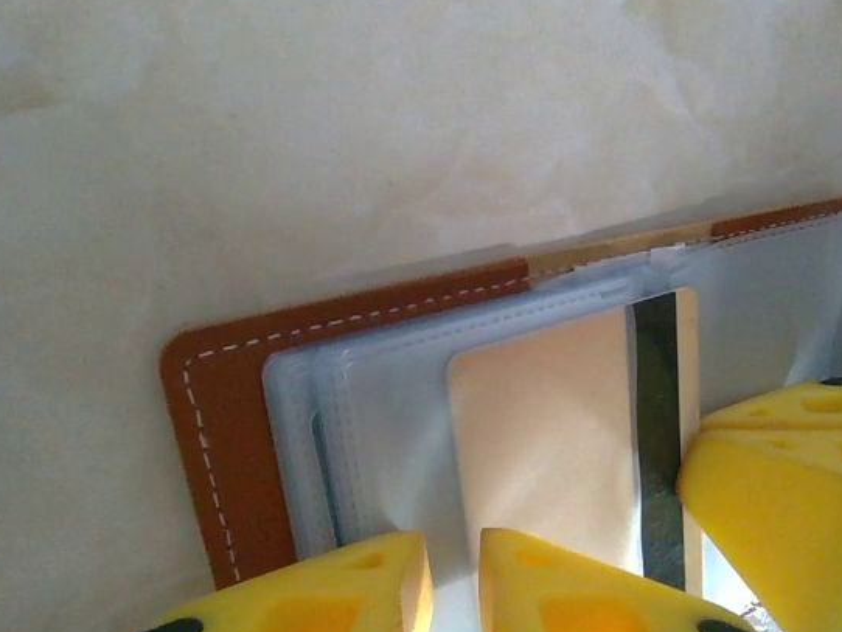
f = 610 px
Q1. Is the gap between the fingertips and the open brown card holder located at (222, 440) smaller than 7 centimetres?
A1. yep

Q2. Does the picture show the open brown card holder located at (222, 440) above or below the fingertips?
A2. above

